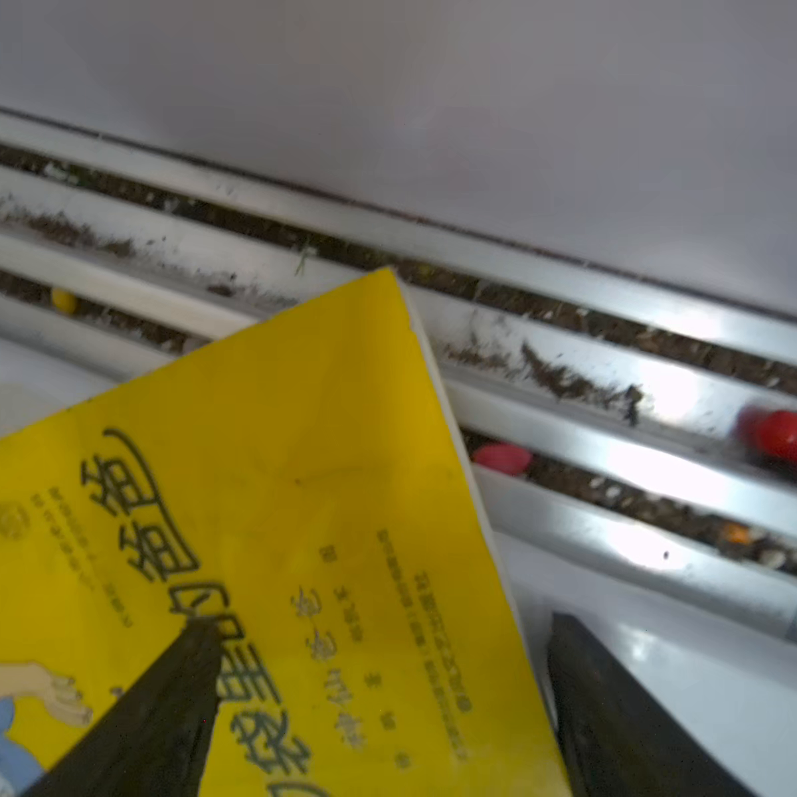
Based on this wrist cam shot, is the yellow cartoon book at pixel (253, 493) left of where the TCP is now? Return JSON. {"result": true}
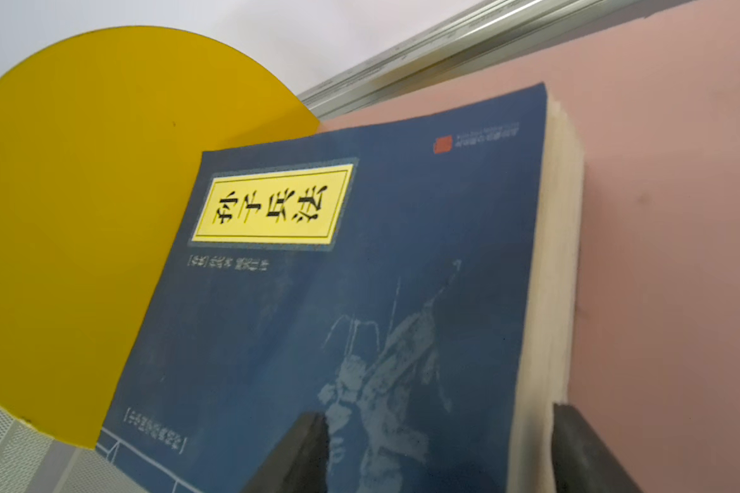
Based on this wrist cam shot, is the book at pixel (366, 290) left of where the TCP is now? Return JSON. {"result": true}
